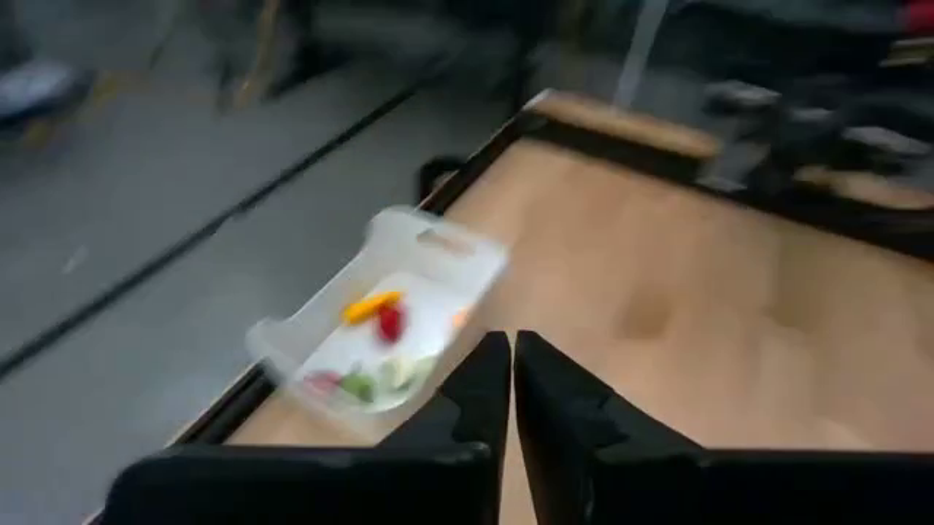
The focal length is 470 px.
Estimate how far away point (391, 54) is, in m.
2.913
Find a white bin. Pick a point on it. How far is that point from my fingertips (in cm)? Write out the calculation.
Where the fingertips would meet: pixel (514, 350), depth ≈ 11.0 cm
White bin: pixel (423, 257), depth ≈ 49.2 cm
Forward = object depth - fingertip depth = 49.2 - 11.0 = 38.2 cm
Right of the fingertips ≈ -5.9 cm
Down from the fingertips ≈ -3.0 cm
Total distance = √(forward² + right² + down²) = √(38.2² + (-5.9)² + (-3.0)²) = 38.8 cm
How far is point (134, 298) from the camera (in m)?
1.471
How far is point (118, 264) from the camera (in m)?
1.575
